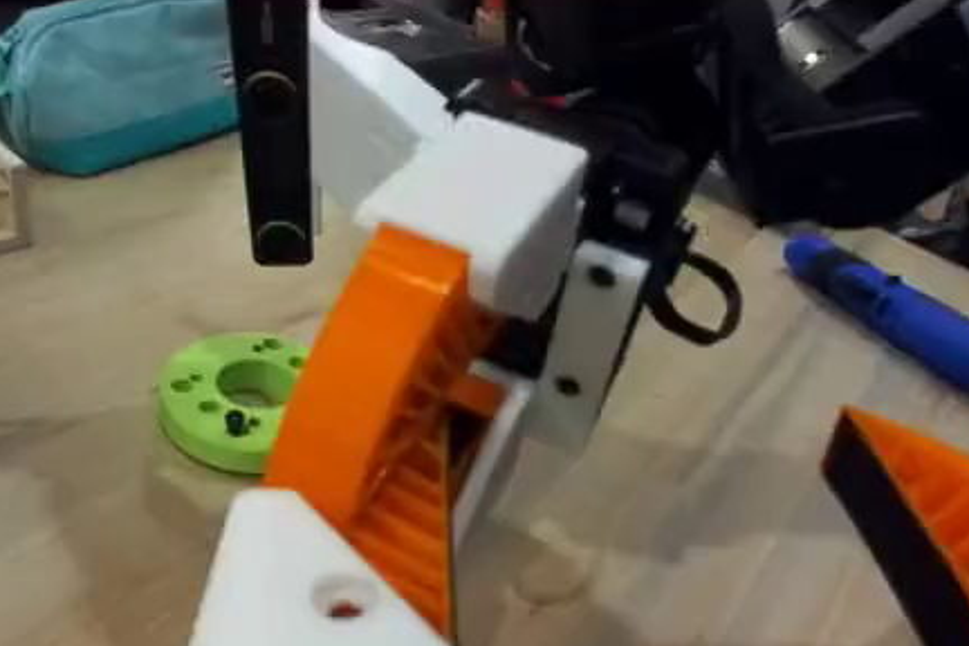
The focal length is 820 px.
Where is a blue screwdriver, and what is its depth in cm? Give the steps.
Pixel: (963, 351)
Edge pixels: (902, 351), (932, 298)
Apparent span = √((932 - 902)² + (351 - 298)²) = 61 px
Real span ≈ 4.6 cm
Distance = focal length × real span / apparent span = 820 × 4.6 / 61 = 61.8 cm
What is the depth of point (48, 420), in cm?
37.3
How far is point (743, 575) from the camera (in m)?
0.41
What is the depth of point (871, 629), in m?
0.40
